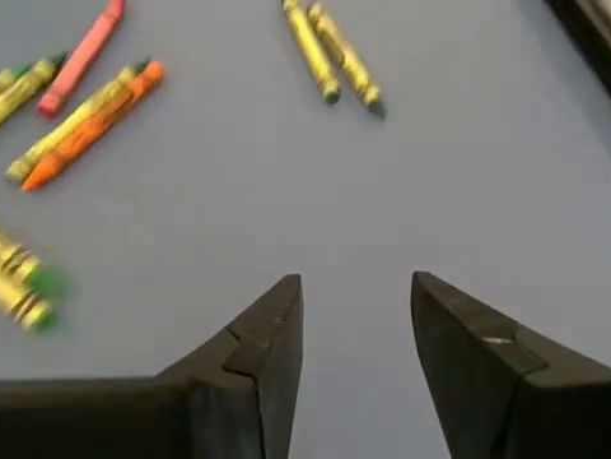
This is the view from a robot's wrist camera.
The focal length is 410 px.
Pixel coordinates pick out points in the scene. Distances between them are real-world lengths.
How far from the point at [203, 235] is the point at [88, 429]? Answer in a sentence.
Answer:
The distance of the point at [88, 429] from the point at [203, 235] is about 6.4 inches.
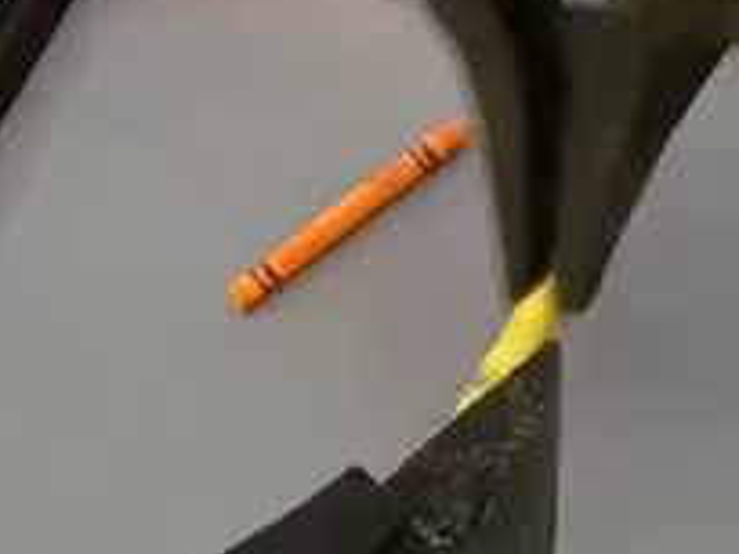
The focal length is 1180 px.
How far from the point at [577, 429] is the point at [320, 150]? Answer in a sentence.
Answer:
The distance of the point at [320, 150] from the point at [577, 429] is about 6.0 inches.
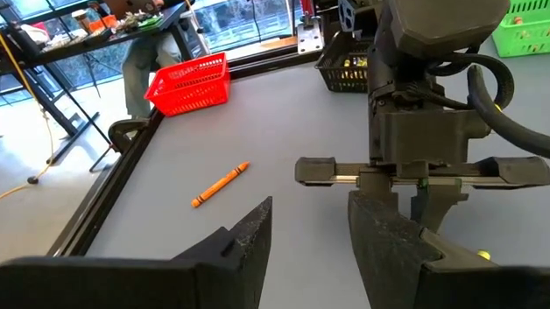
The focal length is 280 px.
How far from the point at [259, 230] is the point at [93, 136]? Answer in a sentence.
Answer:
The distance of the point at [93, 136] from the point at [259, 230] is about 116.4 inches.
